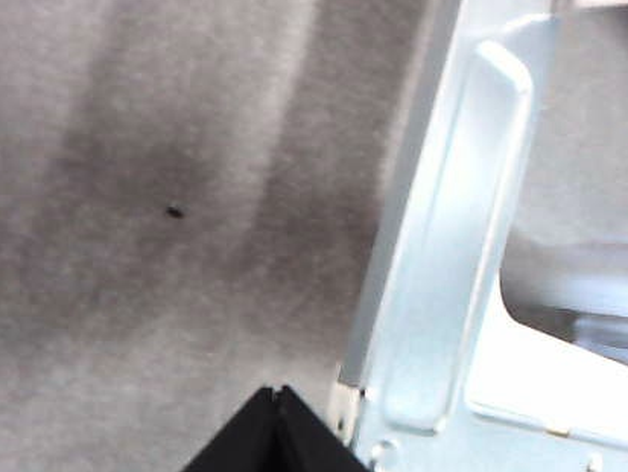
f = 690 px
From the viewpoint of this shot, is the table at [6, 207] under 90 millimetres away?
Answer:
no
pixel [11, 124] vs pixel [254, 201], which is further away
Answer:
pixel [254, 201]
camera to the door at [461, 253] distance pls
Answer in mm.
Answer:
136 millimetres
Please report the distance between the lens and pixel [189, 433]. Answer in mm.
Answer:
150 millimetres
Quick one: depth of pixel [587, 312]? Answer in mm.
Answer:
246 millimetres
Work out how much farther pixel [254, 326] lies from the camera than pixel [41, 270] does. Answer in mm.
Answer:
32 millimetres
